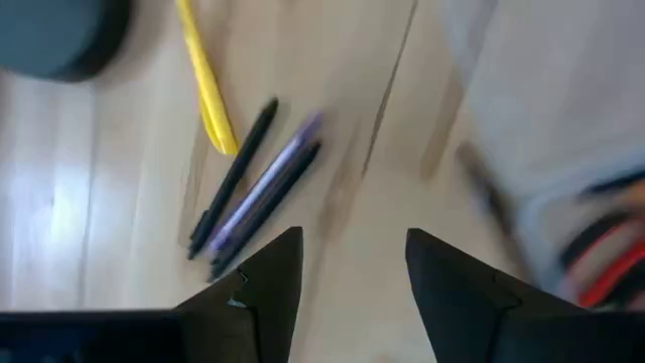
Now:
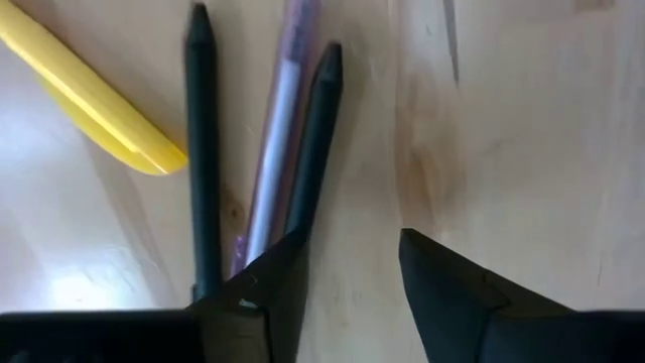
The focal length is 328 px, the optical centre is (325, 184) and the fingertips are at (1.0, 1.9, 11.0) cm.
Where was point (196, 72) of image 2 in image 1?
[260, 124]
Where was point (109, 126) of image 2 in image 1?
[214, 123]
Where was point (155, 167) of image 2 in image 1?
[222, 149]
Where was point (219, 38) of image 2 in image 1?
[277, 114]
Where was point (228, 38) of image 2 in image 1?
[280, 116]
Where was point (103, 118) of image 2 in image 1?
[214, 119]
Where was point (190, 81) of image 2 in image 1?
[255, 128]
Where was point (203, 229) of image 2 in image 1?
[225, 186]
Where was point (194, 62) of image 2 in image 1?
[261, 120]
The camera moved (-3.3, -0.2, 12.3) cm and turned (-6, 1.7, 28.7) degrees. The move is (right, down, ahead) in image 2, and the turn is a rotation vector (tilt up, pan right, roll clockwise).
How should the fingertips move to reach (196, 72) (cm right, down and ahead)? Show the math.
In image 1: (260, 124)
Lens distortion: small
With the camera's turn undone = (260, 124) rotated by (6, -1.7, -28.7) degrees = (219, 131)
Parallax in y = 131 - 72 = 59 px
Pixels from centre = 131 - 184 = -53 px
Depth = (focal length * move down - pixels from centre * move ahead) / parallax = (328 * (-0.2) - (-53) * 12.3) / 59 = (-65.6 - (-651.9)) / 59 = 586.3 / 59 = 9.9 cm
Right of the camera = (x - centre x) * depth / focal length = (196 - 325) * 9.9 / 328 = -3.9 cm
Down from the camera = (y - centre y) * depth / focal length = (72 - 184) * 9.9 / 328 = -3.4 cm
From the fingertips = (right, down, depth) - fingertips = (-3.9, -3.4, 9.9) - (1.0, 1.9, 11.0) = (-4.9, -5.3, -1.1) cm
Between the fingers? no
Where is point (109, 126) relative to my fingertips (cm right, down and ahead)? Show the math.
In image 1: (214, 123)
Lens distortion: small
With the camera's turn undone = (214, 123) rotated by (6, -1.7, -28.7) degrees = (177, 153)
Parallax in x = 177 - 109 = 68 px
Pixels from centre = 177 - 325 = -148 px
Depth = (focal length * move right - pixels from centre * move ahead) / parallax = (328 * (-3.3) - (-148) * 12.3) / 68 = (-1082.4 - (-1820.4)) / 68 = 738 / 68 = 10.9 cm
Right of the camera = (x - centre x) * depth / focal length = (109 - 325) * 10.9 / 328 = -7.2 cm
Down from the camera = (y - centre y) * depth / focal length = (126 - 184) * 10.9 / 328 = -1.9 cm
From the fingertips = (right, down, depth) - fingertips = (-7.2, -1.9, 10.9) - (1.0, 1.9, 11.0) = (-8.2, -3.8, -0.1) cm
Between the fingers? no
